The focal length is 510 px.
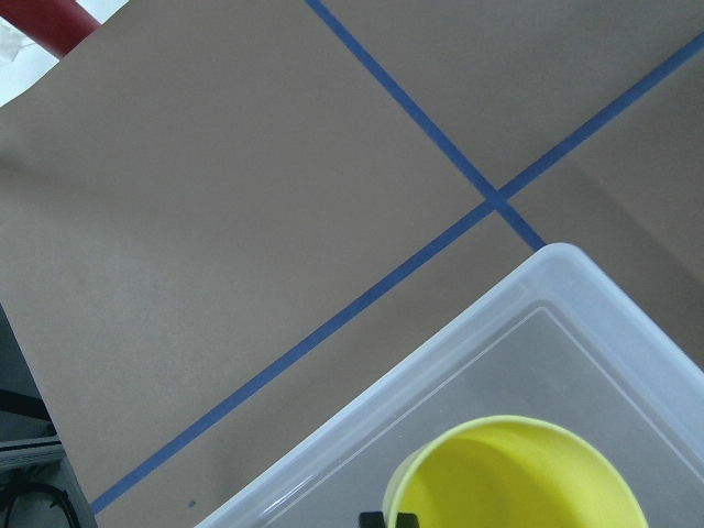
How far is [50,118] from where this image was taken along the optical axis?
0.421 meters

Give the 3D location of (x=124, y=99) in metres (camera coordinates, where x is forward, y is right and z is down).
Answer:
(0.409, -0.182, -0.134)

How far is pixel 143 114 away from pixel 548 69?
0.301m

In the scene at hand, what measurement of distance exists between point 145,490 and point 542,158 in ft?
1.077

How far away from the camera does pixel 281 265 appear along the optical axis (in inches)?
13.55

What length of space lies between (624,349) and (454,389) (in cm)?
9.4

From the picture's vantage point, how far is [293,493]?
11.84 inches

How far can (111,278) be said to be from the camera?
1.210 ft

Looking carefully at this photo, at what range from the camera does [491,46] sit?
0.354 m

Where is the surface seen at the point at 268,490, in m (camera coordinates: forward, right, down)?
(0.304, -0.050, 0.132)

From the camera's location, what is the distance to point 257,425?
12.51 inches

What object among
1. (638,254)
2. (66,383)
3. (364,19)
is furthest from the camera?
(364,19)

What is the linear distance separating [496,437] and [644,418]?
0.388 ft

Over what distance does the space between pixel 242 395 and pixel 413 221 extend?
157 millimetres

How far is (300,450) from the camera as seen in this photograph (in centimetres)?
30.7

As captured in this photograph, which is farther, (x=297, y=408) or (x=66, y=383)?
(x=66, y=383)

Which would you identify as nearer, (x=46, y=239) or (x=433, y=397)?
(x=433, y=397)

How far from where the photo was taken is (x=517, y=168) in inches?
12.92

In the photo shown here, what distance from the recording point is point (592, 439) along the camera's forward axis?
27.6cm

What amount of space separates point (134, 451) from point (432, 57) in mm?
334

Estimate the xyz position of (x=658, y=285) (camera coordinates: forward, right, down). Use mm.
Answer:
(290, 174, 10)

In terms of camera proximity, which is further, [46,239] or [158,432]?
[46,239]

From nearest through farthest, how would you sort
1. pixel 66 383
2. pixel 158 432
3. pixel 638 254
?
pixel 638 254, pixel 158 432, pixel 66 383
